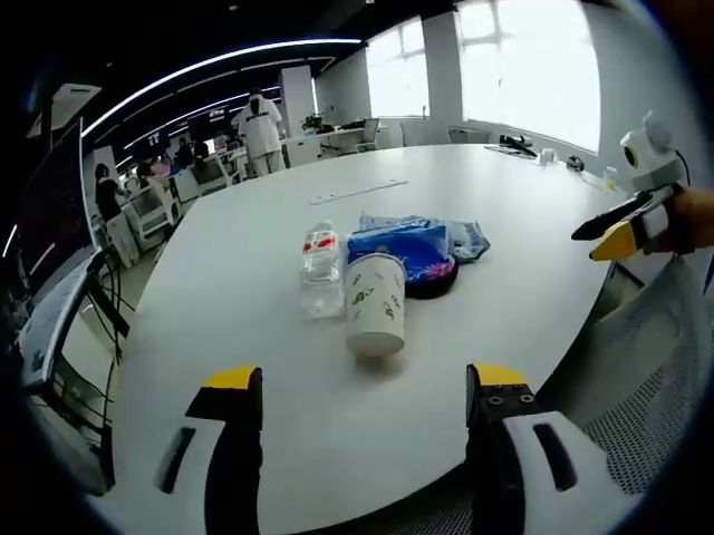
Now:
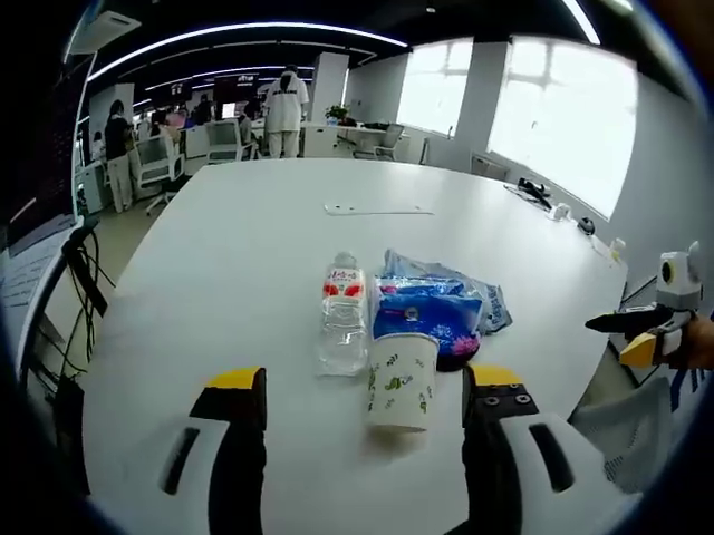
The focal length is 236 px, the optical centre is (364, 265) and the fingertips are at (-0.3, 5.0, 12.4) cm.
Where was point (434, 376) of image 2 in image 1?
[402, 293]
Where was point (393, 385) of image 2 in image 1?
[358, 298]
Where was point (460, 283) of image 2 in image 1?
[427, 221]
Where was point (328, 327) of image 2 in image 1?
[311, 281]
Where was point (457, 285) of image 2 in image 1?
[425, 223]
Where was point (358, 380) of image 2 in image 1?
[341, 319]
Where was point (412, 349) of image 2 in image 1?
[371, 266]
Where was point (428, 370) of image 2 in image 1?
[391, 282]
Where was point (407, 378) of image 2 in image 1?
[370, 290]
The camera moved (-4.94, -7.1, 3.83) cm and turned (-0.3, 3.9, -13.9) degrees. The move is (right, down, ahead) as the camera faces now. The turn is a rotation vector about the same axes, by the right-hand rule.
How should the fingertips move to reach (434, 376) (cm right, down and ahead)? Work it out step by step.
Same point in image 1: (402, 293)
Lens distortion: too large to triangulate
Depth by eye ~ 18.4 cm
Right of the camera ~ 6.1 cm
Down from the camera ~ 9.7 cm
From the fingertips = (right, down, depth) - fingertips = (6.1, 9.7, 18.4) - (-0.3, 5.0, 12.4) = (6.4, 4.7, 6.0) cm
Is that point where the fingertips would close? no
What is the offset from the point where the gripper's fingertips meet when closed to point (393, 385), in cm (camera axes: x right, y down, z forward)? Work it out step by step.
Same point in image 1: (358, 298)
Lens distortion: too large to triangulate
Depth by eye ~ 17.1 cm
Right of the camera ~ 2.3 cm
Down from the camera ~ 9.6 cm
From the fingertips = (right, down, depth) - fingertips = (2.3, 9.6, 17.1) - (-0.3, 5.0, 12.4) = (2.6, 4.6, 4.7) cm
Is that point where the fingertips would close? no
